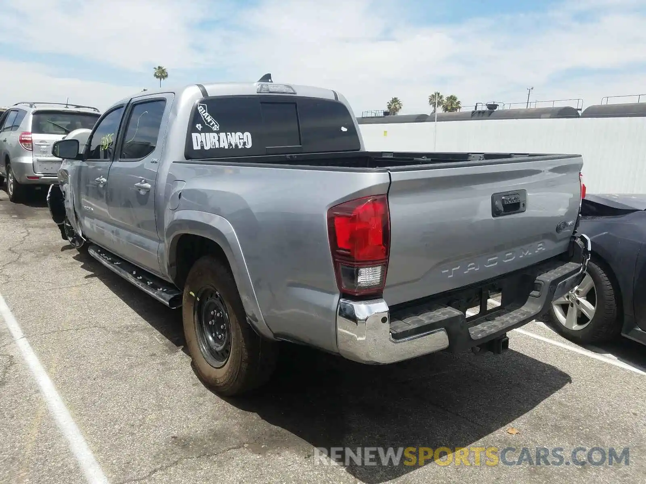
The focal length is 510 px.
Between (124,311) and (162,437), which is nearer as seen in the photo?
(162,437)

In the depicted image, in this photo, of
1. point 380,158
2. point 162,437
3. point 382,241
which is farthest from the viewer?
point 380,158

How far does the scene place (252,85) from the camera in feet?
13.6

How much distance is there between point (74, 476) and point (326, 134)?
3.26 meters

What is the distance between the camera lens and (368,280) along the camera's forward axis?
233 cm

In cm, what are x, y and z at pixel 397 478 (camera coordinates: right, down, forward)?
(39, 122, 264)

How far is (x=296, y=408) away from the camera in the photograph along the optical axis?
3.29 meters

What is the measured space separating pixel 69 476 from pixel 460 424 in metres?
2.21

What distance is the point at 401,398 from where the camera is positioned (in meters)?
3.44

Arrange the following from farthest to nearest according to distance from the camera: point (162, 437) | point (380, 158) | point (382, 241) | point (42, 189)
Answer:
point (42, 189), point (380, 158), point (162, 437), point (382, 241)

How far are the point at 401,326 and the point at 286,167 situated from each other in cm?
100

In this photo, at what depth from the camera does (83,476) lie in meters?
2.63

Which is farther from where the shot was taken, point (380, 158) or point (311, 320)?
point (380, 158)

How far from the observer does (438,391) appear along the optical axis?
11.6 feet

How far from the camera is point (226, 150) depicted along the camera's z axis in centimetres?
393

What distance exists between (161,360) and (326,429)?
155 centimetres

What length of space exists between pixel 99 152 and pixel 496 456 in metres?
4.45

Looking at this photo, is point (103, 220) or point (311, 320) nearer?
point (311, 320)

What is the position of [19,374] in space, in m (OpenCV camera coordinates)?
(-2.19, 0.96, 3.69)

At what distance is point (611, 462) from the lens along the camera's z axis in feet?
9.21

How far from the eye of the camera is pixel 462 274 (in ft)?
8.93

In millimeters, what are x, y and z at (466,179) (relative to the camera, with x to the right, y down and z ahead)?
(729, -319, 2604)

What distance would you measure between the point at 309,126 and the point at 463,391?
2.51 metres
